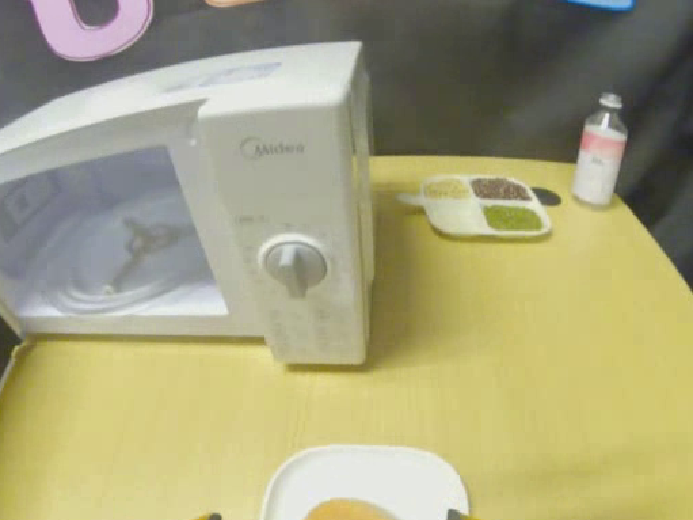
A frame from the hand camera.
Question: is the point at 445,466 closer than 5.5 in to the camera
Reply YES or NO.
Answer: NO.

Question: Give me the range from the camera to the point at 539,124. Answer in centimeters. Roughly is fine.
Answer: The depth is 63 cm.

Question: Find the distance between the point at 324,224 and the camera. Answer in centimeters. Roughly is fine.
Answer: The camera is 26 cm from the point at 324,224.

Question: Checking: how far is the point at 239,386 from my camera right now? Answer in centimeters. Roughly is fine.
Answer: 36 cm or so.

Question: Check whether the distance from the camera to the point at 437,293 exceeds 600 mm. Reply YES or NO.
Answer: NO.

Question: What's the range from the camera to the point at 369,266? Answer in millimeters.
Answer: The point at 369,266 sits about 369 mm away.

